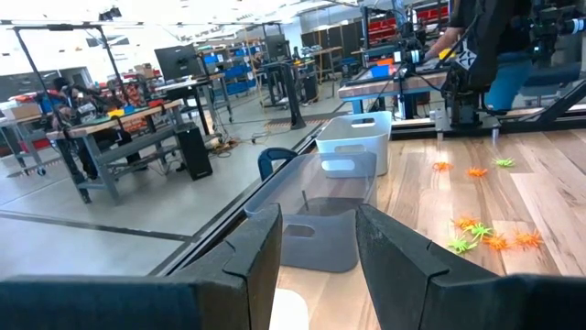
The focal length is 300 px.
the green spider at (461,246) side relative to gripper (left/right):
Right.
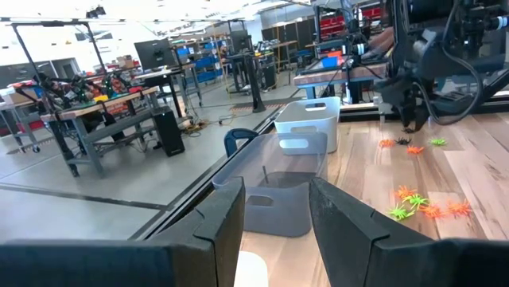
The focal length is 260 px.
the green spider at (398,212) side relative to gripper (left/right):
Right.
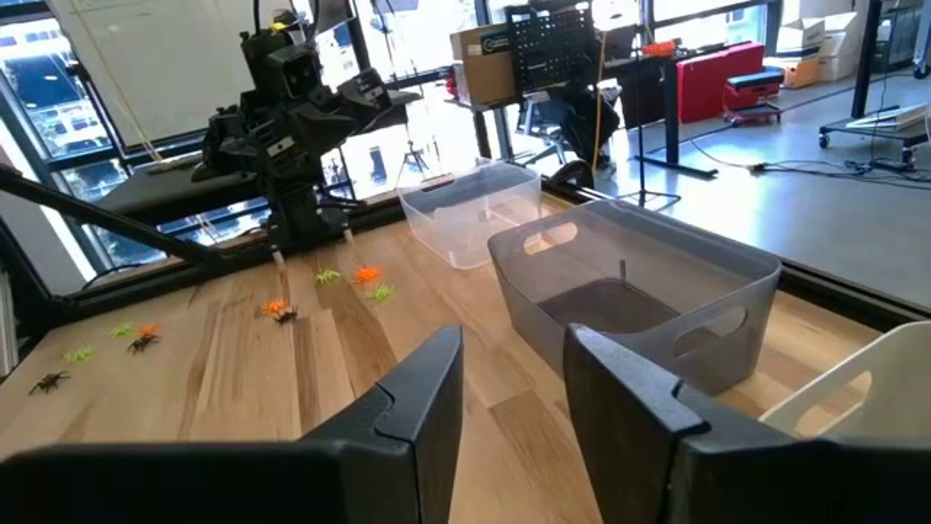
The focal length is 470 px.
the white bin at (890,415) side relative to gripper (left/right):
Right.
